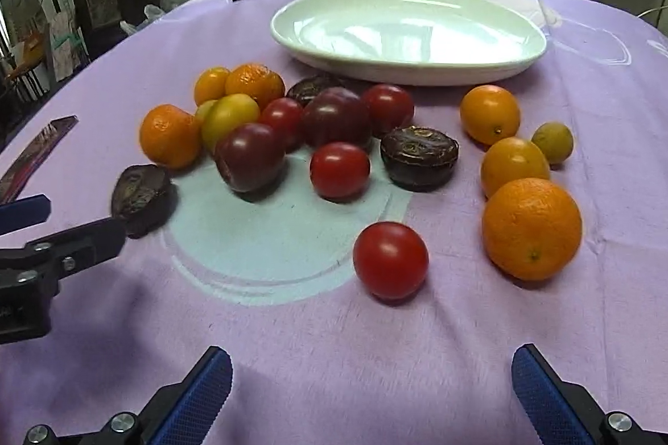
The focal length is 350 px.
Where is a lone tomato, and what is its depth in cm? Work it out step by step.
Location: (391, 260)
Opposite edges: (376, 222), (406, 299)
Size in the image = √((406 - 376)² + (299 - 222)²) = 83 px
True size ≈ 3.3 cm
Depth = focal length × true size / size in the image = 350 × 3.3 / 83 = 13.9 cm
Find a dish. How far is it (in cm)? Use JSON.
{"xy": [314, 51], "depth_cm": 21.3}
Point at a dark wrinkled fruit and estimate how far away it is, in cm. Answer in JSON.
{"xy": [142, 199], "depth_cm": 16.1}
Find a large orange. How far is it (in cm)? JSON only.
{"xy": [532, 227], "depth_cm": 12.5}
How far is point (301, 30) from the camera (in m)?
0.294
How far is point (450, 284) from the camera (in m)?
0.147
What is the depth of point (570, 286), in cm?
14.3
